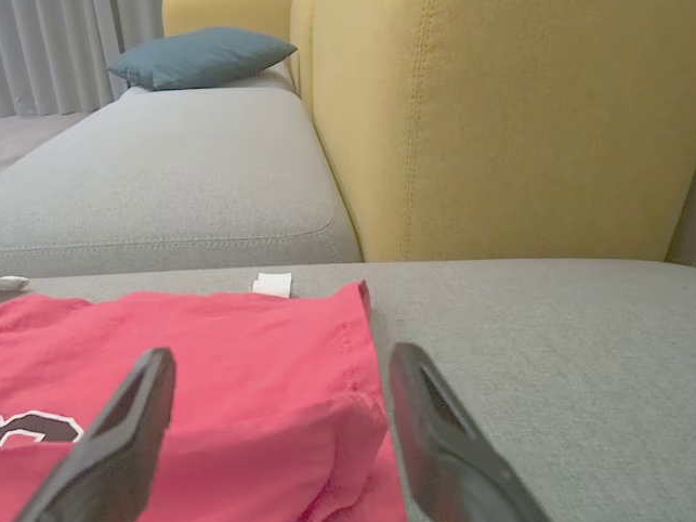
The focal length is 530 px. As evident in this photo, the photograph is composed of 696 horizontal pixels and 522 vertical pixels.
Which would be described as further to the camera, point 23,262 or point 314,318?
point 23,262

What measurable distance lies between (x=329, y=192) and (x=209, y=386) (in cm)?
50.3

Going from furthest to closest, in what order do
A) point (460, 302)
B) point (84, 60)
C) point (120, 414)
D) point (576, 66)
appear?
point (84, 60)
point (576, 66)
point (460, 302)
point (120, 414)

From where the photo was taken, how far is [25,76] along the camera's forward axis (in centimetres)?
333.8

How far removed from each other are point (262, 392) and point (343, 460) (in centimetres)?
7.4

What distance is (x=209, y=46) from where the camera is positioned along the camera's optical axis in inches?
65.56

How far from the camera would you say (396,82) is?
534 millimetres

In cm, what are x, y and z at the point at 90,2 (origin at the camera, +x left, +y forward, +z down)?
(157.6, 324.5, -158.4)

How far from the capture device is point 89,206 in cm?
61.9

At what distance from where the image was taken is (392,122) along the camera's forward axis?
55.2 centimetres

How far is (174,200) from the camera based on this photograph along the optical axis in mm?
633

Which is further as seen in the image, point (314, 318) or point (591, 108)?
point (591, 108)

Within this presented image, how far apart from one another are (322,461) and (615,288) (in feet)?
1.003

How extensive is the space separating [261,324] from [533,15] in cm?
35.5

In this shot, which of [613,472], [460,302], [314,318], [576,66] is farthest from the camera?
[576,66]

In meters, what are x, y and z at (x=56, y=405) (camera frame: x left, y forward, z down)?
(0.140, 0.236, 0.069)

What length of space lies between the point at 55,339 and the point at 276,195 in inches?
16.24

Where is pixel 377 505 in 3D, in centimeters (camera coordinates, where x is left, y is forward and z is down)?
(-1.1, 19.8, 9.3)

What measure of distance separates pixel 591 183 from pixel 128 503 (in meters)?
0.554

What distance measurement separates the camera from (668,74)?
518 mm

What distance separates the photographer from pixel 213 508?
18.1 centimetres

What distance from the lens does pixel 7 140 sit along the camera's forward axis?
2719 mm

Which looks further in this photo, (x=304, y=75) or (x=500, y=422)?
(x=304, y=75)
